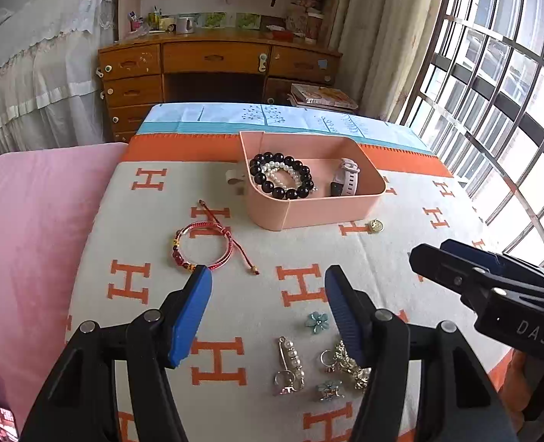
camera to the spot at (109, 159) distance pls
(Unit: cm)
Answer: ~48.1 cm
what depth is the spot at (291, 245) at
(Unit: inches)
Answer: ~10.2 in
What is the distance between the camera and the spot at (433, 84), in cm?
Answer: ~71.1 cm
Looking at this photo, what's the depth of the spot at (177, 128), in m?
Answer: ~0.377 m
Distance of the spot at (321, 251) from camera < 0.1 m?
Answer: No
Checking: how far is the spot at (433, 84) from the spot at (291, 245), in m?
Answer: ~1.016 m
